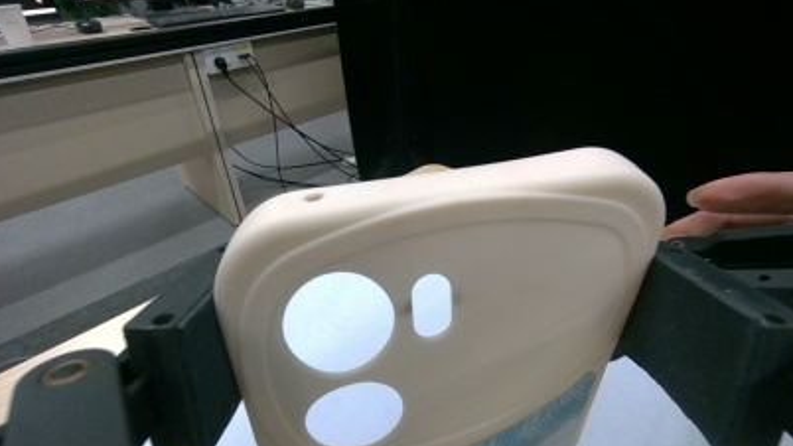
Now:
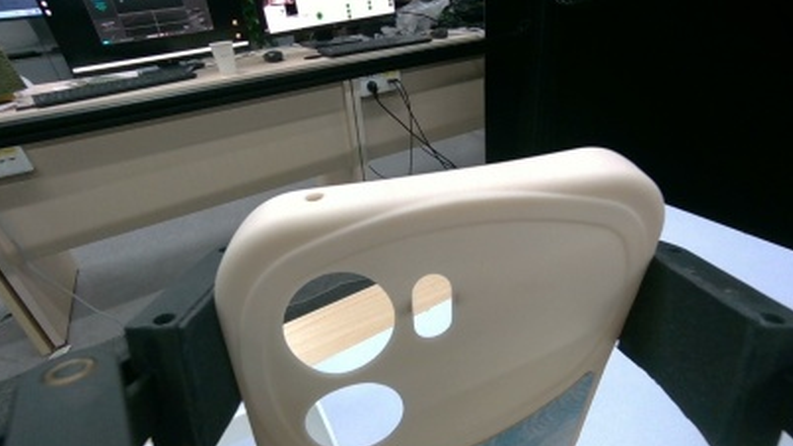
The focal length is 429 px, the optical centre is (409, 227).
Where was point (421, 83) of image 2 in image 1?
[279, 60]
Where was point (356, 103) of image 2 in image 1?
[203, 82]
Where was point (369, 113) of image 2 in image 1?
[221, 93]
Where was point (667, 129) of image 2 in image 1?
[519, 97]
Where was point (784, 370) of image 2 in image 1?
on the gripper
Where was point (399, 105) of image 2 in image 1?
[255, 84]
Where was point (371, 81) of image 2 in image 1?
[219, 57]
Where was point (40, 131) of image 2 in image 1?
out of view
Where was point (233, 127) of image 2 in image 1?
[40, 114]
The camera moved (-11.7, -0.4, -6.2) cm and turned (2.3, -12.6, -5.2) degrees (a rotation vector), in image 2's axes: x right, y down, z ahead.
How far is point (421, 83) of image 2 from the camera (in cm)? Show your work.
Match in image 1: (279, 60)
Lens distortion: small
With the camera's turn undone = (279, 60) rotated by (-2.3, 12.6, 5.2) degrees = (392, 79)
Shift in x = 392 - 421 = -29 px
Pixels from centre = 392 - 409 = -17 px
Depth = (focal length * move right - pixels from centre * move ahead) / shift = (429 * (-11.7) - (-17) * (-6.2)) / (-29) = (-5019.3 - 105.4) / (-29) = -5124.7 / (-29) = 176.7 cm
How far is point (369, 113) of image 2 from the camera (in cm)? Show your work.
Match in image 1: (221, 93)
Lens distortion: small
With the camera's turn undone = (221, 93) rotated by (-2.3, 12.6, 5.2) degrees = (337, 108)
Shift in x = 337 - 369 = -32 px
Pixels from centre = 337 - 409 = -72 px
Depth = (focal length * move right - pixels from centre * move ahead) / shift = (429 * (-11.7) - (-72) * (-6.2)) / (-32) = (-5019.3 - 446.4) / (-32) = -5465.7 / (-32) = 170.8 cm
